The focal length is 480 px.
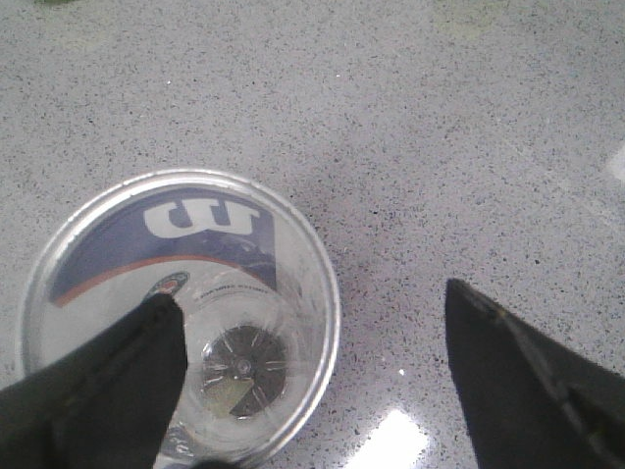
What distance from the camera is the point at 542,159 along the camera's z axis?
1.189 ft

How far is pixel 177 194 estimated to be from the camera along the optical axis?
213 mm

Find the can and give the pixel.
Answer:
(205, 220)

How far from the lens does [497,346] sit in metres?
0.089

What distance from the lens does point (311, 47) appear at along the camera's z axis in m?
0.382

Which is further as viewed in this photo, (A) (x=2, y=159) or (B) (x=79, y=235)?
(A) (x=2, y=159)

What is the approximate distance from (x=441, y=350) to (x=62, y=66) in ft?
1.111

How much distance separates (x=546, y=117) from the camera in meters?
0.375

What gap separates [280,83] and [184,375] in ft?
0.969

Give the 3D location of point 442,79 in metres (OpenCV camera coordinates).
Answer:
(0.103, -0.122, 0.380)

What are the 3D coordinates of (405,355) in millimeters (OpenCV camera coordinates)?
(59, 76, 310)

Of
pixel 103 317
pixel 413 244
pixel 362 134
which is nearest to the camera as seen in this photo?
pixel 103 317

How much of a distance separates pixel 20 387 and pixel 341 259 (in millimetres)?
256

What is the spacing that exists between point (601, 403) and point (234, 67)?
35.6 centimetres

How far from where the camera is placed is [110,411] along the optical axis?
0.079 metres

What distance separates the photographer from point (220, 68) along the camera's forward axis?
370 millimetres

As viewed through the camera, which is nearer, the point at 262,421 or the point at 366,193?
the point at 262,421

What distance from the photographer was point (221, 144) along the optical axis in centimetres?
35.0
